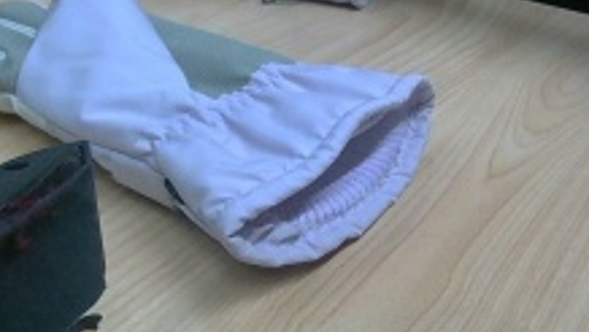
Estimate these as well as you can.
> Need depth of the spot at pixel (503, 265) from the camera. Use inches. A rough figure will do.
7 inches
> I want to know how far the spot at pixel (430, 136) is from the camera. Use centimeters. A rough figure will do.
26 centimeters
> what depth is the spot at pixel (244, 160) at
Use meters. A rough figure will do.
0.18 meters
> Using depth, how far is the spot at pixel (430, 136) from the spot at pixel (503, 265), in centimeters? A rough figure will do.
8 centimeters
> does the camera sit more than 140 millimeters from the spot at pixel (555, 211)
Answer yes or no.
yes
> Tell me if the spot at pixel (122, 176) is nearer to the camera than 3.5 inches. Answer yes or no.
no
